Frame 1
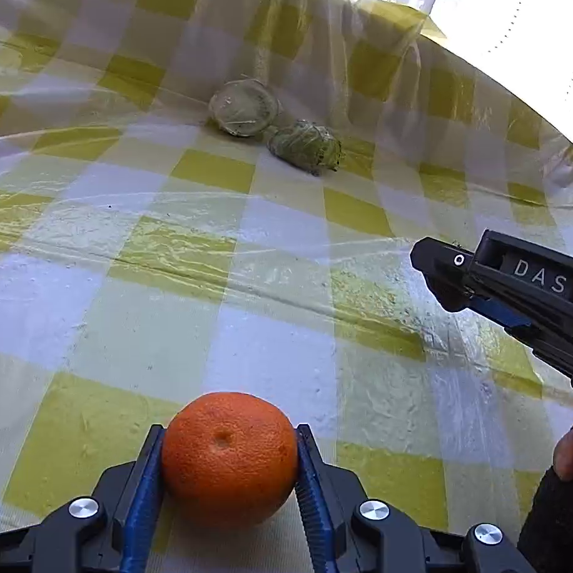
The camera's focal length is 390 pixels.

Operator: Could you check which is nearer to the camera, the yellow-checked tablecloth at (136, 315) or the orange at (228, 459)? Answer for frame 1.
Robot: The orange, by the look of it.
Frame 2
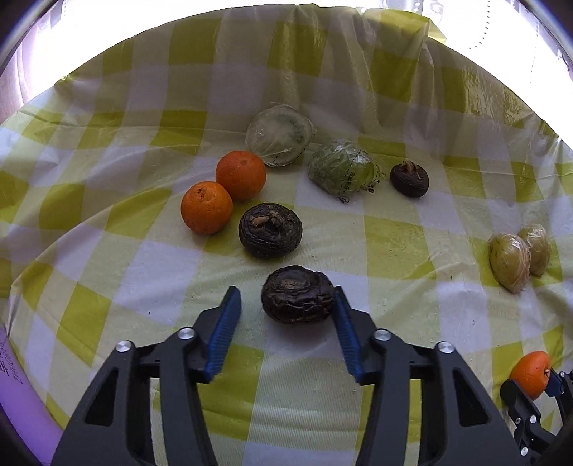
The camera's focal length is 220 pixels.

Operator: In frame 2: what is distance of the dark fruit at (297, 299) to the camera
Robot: Close to 101 millimeters.
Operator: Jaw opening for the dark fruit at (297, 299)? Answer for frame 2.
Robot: 36 millimeters, roughly.
